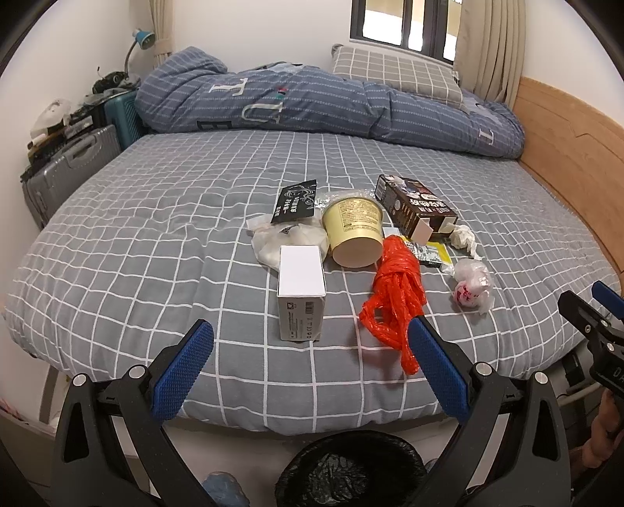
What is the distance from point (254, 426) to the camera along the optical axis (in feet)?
0.663

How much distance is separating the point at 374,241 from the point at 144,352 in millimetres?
303

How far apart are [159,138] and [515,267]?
1231mm

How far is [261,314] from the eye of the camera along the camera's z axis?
0.815 ft

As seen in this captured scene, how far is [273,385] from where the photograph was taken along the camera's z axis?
20.4 cm

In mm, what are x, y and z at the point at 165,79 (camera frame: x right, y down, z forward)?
(-593, -729, 653)

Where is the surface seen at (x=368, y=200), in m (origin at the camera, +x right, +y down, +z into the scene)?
(0.077, -0.073, 0.302)

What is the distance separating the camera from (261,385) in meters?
0.203

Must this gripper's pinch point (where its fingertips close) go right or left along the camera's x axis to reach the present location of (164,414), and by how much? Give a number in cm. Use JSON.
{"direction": "left", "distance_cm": 5.0}

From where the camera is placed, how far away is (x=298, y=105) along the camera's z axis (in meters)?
0.721

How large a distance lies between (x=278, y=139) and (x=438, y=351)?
799 millimetres

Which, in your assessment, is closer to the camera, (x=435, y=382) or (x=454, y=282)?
(x=435, y=382)

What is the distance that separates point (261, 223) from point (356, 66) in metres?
0.976

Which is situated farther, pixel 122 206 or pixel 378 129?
pixel 378 129

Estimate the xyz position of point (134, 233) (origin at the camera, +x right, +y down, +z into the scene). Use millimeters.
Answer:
(-297, -38, 328)

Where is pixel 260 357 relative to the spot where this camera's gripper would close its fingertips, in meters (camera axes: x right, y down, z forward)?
(-0.048, 0.064, 0.086)

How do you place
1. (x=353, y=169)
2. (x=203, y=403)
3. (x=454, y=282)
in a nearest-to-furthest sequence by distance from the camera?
1. (x=203, y=403)
2. (x=454, y=282)
3. (x=353, y=169)

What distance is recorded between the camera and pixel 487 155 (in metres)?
0.875

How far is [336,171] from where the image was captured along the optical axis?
1.822 ft

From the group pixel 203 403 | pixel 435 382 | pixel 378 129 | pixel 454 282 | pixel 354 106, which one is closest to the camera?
pixel 435 382

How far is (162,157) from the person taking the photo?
0.614 meters

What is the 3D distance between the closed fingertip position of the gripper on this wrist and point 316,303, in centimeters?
6.7

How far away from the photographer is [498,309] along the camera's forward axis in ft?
0.850

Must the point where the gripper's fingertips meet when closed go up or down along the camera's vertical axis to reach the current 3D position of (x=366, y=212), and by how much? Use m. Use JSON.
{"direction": "up", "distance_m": 0.090}

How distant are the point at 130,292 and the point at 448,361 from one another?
341mm

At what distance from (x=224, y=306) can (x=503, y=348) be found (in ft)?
1.190

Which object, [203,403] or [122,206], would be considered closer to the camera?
[203,403]
